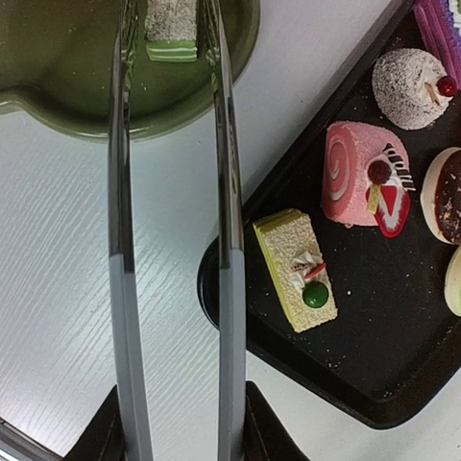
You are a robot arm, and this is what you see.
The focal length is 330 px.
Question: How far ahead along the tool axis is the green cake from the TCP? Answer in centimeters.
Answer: about 11 centimetres

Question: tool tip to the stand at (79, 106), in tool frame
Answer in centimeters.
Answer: left: 6 centimetres, then up: 8 centimetres, then forward: 13 centimetres

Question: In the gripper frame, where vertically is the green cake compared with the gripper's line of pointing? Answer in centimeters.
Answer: up: 11 centimetres

